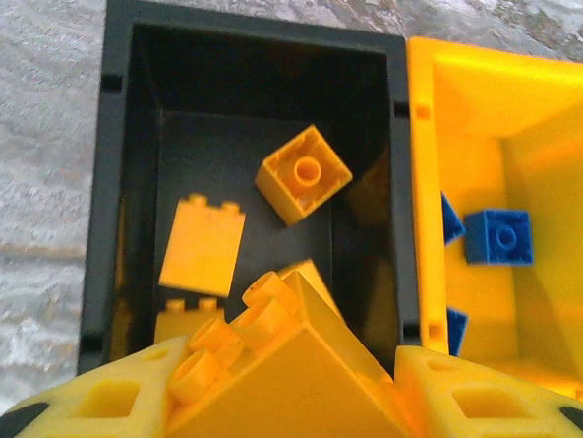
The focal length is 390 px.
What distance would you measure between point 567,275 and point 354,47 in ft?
0.552

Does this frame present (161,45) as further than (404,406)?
Yes

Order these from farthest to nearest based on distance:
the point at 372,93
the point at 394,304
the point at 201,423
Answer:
1. the point at 372,93
2. the point at 394,304
3. the point at 201,423

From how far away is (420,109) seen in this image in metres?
0.160

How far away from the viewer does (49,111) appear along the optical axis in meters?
0.206

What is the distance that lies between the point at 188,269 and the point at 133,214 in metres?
0.037

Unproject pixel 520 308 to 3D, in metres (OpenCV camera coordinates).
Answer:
(0.144, 0.056, 0.237)

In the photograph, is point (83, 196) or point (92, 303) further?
point (83, 196)

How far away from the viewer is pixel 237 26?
150 millimetres

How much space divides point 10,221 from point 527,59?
0.866 feet

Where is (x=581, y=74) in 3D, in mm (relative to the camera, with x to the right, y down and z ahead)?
(140, -70, 183)

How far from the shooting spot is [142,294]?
17.3 centimetres

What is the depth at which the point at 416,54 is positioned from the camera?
0.164 m

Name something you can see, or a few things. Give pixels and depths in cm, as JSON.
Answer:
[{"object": "black container", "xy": [96, 212], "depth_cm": 13.0}, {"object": "yellow-orange lego", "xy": [302, 378], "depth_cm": 5.9}]

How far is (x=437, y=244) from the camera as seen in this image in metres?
0.152

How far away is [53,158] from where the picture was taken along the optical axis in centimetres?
20.3

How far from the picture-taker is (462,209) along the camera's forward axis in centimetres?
24.4

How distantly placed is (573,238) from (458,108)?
3.70 inches
